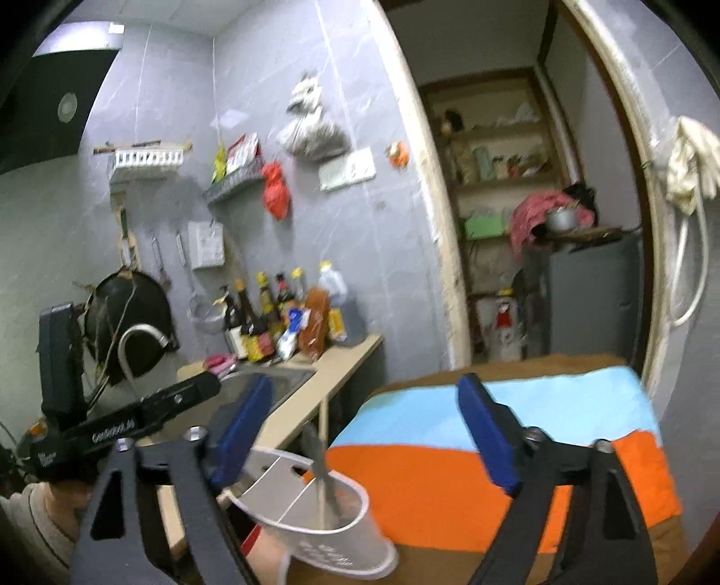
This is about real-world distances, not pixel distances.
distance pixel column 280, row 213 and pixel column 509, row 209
162.7 cm.
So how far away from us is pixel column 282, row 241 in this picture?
90.9 cm.
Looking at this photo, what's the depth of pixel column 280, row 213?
81.0 cm.
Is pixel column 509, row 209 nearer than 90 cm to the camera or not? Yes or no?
No.
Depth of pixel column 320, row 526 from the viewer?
19.8 cm.
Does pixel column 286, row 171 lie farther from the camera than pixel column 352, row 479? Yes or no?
Yes.
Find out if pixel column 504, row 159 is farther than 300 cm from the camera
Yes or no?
No.
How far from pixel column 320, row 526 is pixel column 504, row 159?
214.3 cm.
